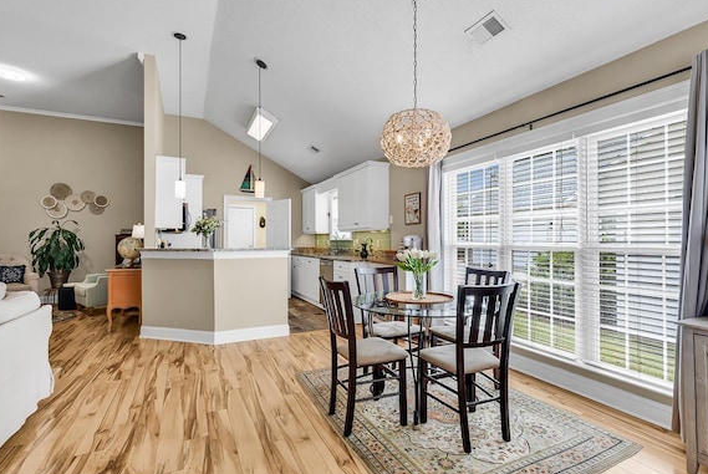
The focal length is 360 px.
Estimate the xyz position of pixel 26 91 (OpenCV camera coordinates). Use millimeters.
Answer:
(-5031, -2243, 5756)

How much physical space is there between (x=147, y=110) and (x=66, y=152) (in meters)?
3.29

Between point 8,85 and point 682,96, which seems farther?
point 8,85

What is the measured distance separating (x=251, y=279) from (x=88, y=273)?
428 centimetres

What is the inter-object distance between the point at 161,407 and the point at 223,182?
17.9 ft

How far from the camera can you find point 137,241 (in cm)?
551

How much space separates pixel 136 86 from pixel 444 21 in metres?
4.93

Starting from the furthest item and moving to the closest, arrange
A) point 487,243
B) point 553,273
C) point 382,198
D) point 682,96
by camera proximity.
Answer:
point 382,198 → point 487,243 → point 553,273 → point 682,96

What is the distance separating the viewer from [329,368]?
3378 mm

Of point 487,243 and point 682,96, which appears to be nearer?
point 682,96

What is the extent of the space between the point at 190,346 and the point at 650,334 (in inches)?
167

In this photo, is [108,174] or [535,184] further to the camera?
[108,174]

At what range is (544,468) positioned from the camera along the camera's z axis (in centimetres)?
187

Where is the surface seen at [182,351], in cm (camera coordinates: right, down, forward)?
(-183, 122, 393)

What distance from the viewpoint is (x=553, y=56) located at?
109 inches

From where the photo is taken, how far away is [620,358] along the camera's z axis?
2587 millimetres

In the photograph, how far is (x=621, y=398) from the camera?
2.50m

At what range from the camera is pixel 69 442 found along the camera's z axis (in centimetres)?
217

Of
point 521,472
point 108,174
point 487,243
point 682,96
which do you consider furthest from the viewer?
point 108,174

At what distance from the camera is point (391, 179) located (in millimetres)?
5443

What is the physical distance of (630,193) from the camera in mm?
2538

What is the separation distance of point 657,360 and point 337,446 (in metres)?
2.18

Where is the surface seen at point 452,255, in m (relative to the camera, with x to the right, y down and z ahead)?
(1.14, 0.21, 4.19)
